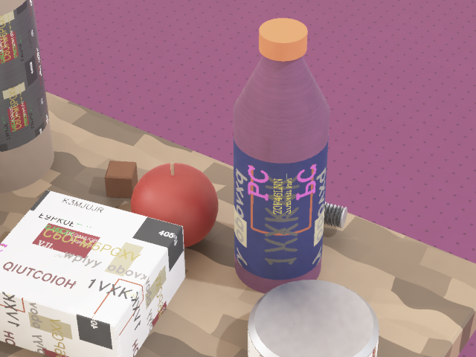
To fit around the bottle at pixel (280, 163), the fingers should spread 6.2 centimetres.
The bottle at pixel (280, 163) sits 70.4 centimetres from the camera.
